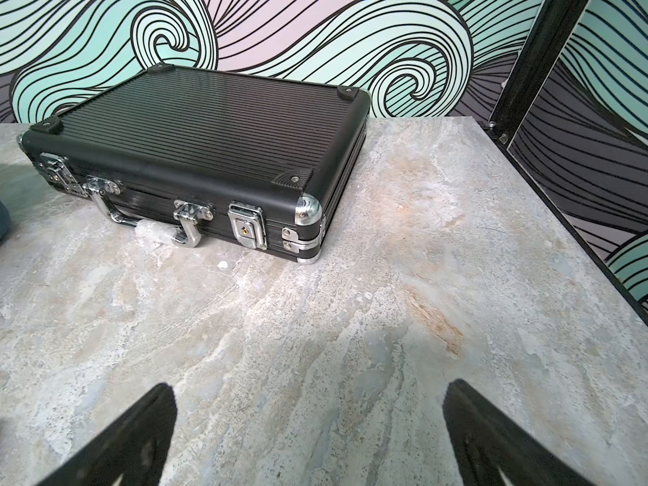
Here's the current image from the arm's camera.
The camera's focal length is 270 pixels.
Q1. Tell me the up/down offset of the black case @ x=192, y=147 relative to the end effector's line of sight in the wrist image. I need it in m.
A1. Offset is 0.049m up.

Q2. For the next grasp on the black case @ x=192, y=147, shift left or shift right?
A2. I'm going with left.

Q3. Estimate depth: the black case @ x=192, y=147. I need it in m.
A3. It's 0.241m away.

